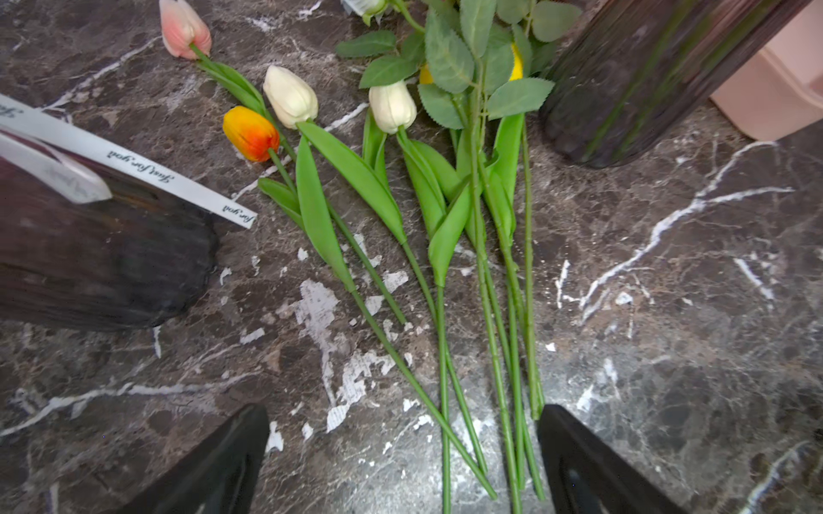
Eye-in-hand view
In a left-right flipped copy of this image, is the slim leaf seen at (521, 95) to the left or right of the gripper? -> left
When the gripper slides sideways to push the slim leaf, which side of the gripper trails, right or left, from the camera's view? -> left
